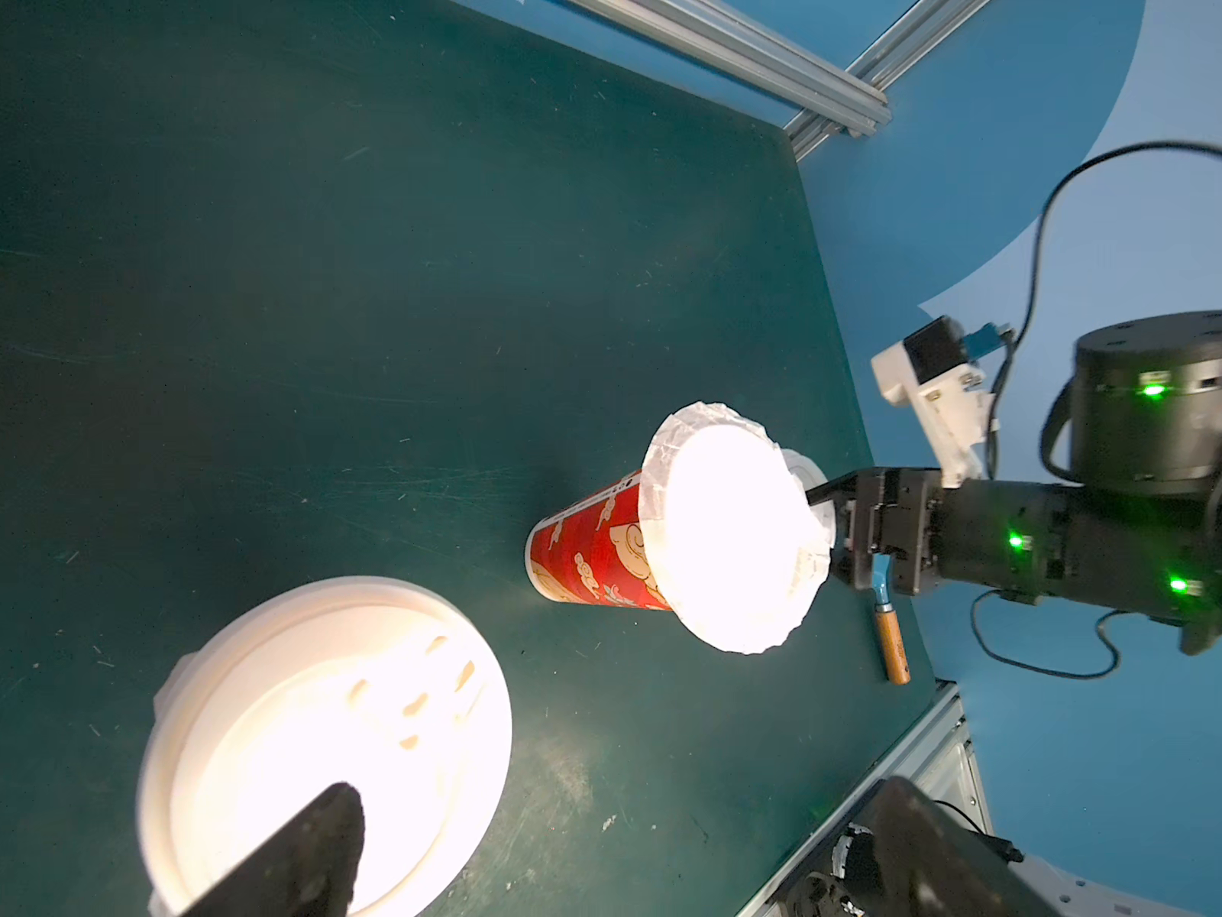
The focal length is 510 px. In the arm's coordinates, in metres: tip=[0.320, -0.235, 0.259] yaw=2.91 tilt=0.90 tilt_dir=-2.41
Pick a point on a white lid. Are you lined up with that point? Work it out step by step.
White lid: pixel (350, 682)
Going straight down, the gripper lands at: (479, 726)
Gap right in the image ≈ -0.036 m
Gap up in the image ≈ 0.014 m
Image right, in the arm's axes = (cos(yaw), sin(yaw)) = (cos(2.91), sin(2.91)) = (-0.973, 0.230)
Image up, in the arm's axes = (-sin(yaw), cos(yaw)) = (-0.230, -0.973)
Move = gap right × image right + gap up × image up = -0.036 × (-0.973, 0.230) + 0.014 × (-0.230, -0.973) = (0.032, -0.022) m
Goal = tip + move = (0.320, -0.235) + (0.032, -0.022) = (0.352, -0.257) m
Distance to move = √(0.032² + (-0.022)²) = 0.039 m
Lined up (within 0.02 m)? 0.039 ≥ 0.02, so no
